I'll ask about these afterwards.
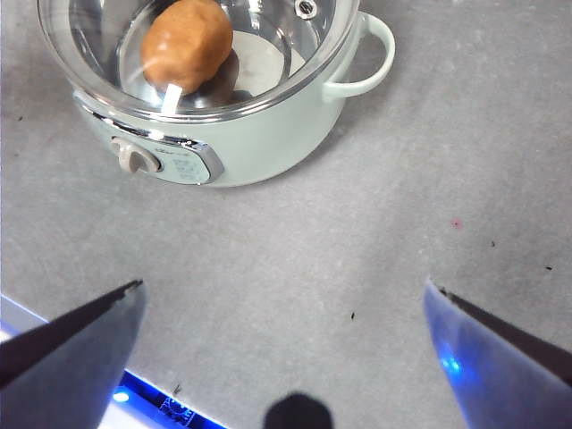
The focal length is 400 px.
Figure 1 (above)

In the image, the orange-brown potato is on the left.
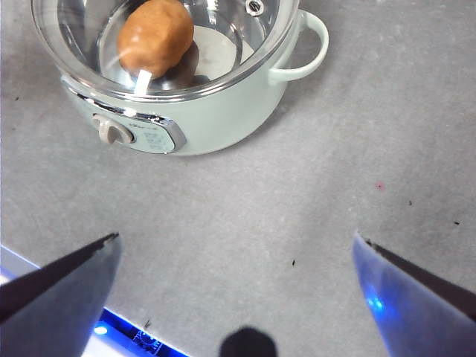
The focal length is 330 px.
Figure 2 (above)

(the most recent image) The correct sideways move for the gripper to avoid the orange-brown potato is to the right.
